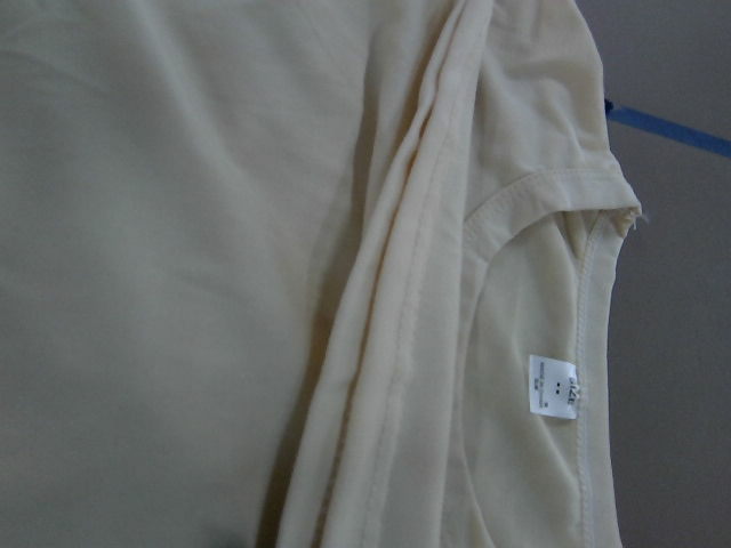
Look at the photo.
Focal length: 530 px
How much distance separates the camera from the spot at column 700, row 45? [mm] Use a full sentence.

Seen from the camera, the spot at column 700, row 45 lies at a depth of 288 mm.

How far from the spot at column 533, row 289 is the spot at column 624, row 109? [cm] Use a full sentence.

The real-world distance between the spot at column 624, row 109 and the spot at column 533, row 289 is approximately 11.6 cm.

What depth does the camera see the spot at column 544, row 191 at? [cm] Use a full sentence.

From the lens, the spot at column 544, row 191 is about 20.9 cm away.

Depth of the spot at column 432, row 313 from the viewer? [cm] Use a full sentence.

The z-distance from the camera to the spot at column 432, row 313 is 17.8 cm.

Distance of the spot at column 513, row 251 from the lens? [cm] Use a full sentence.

The spot at column 513, row 251 has a depth from the camera of 20.7 cm.

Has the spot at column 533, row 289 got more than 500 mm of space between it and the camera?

No

